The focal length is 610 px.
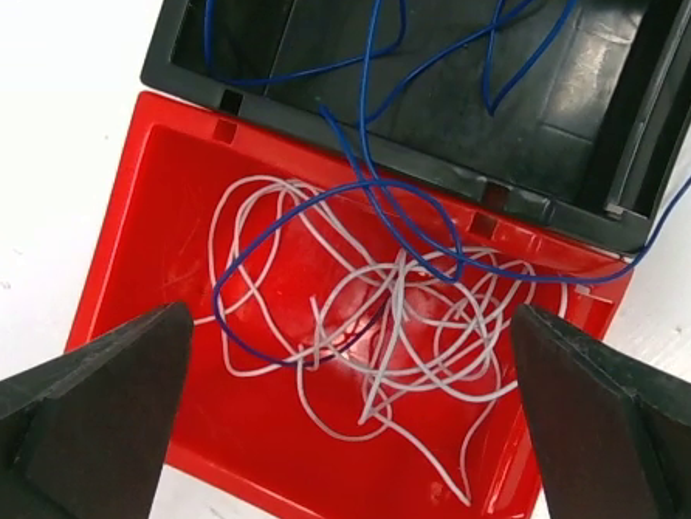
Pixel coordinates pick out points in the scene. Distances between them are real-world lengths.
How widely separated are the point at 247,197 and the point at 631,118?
0.161 m

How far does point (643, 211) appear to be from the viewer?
0.200m

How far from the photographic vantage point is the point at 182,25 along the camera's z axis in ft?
0.661

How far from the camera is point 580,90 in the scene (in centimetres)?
24.0

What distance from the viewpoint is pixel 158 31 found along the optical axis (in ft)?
0.667

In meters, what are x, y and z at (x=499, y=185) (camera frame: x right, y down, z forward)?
(0.046, -0.022, 0.177)

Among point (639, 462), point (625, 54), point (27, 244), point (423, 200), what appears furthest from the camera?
point (27, 244)

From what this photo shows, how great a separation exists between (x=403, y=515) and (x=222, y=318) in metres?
0.120

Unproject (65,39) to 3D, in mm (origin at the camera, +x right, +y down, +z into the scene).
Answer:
(-137, -108, 299)

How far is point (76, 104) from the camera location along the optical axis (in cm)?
30.0

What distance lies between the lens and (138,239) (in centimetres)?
22.5

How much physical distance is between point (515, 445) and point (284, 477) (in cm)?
8.5

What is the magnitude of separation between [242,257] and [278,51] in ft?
0.305

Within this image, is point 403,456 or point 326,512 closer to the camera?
point 326,512

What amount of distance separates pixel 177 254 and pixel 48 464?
0.173 m

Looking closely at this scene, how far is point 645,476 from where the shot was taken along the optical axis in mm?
77

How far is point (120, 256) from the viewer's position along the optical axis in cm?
21.9

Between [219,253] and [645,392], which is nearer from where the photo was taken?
[645,392]

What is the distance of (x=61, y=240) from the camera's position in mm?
309

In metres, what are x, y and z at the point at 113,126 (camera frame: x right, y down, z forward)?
(-0.112, -0.064, 0.296)

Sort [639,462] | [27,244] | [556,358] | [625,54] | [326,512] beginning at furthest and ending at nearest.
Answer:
[27,244] > [625,54] > [326,512] > [556,358] > [639,462]

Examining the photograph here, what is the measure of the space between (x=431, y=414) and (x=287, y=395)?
6.6cm

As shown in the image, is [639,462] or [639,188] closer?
[639,462]
